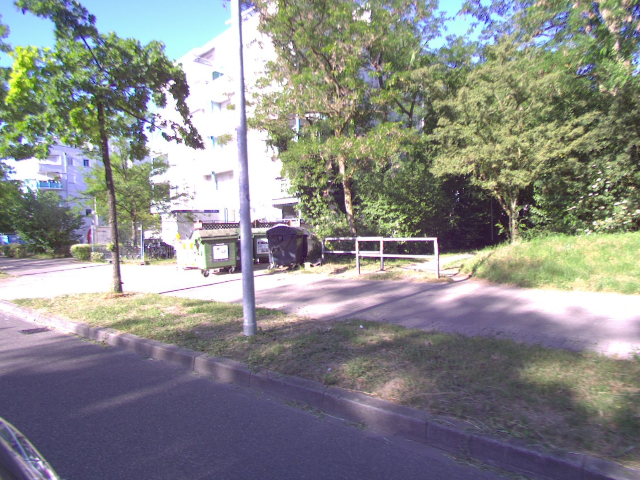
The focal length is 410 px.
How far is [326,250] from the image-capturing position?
15.9 meters

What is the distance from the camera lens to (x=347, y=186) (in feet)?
51.3

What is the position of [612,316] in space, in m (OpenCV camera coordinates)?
(4.15, 1.05, 5.60)

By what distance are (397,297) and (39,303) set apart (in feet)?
26.1

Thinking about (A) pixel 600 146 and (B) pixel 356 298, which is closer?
(B) pixel 356 298

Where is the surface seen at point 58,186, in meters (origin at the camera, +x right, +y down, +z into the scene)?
(-42.32, -8.46, 69.46)

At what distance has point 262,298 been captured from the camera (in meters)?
8.82

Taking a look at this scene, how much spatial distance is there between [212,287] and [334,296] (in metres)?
3.95

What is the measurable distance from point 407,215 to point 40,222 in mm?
29939

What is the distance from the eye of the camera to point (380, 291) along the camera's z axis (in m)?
8.67

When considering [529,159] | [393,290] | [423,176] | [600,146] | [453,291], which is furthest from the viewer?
[423,176]

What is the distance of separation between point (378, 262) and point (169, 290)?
6826 mm

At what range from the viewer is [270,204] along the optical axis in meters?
27.5

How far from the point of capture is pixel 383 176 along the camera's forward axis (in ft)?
61.9

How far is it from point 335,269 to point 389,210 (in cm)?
390

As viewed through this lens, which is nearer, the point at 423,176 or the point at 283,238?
the point at 283,238

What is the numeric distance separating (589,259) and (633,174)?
6.13m

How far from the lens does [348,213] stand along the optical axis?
19.0 meters

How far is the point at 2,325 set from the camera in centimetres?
819

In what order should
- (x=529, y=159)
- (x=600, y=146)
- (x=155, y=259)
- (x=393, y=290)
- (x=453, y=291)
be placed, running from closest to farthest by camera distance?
1. (x=453, y=291)
2. (x=393, y=290)
3. (x=529, y=159)
4. (x=600, y=146)
5. (x=155, y=259)

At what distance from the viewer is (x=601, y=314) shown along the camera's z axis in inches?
223

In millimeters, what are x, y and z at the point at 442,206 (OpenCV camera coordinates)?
(5500, -1451, 18214)

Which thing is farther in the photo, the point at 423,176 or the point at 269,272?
the point at 423,176
